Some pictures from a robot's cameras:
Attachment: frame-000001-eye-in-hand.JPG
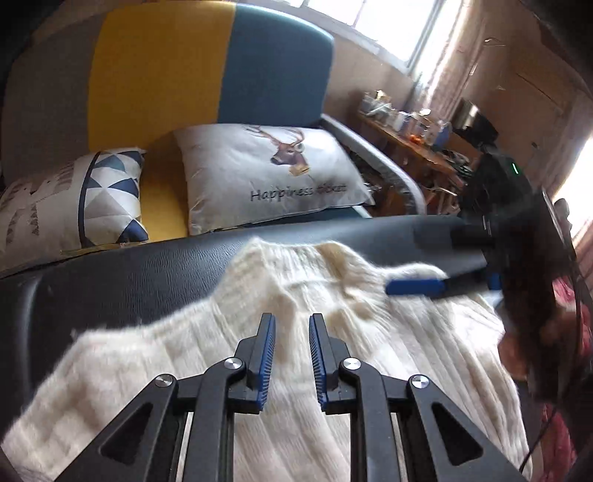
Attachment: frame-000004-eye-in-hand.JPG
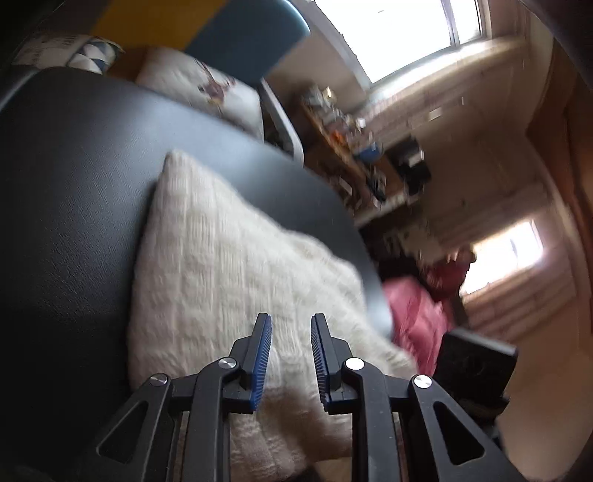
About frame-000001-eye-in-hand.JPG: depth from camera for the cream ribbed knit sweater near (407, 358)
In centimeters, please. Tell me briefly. Somewhere near 14.8 centimetres.
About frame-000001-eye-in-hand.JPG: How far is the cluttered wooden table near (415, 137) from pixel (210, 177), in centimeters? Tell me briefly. About 104.0 centimetres.
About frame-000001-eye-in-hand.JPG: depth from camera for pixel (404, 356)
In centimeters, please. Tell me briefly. Looks like 14.9 centimetres.
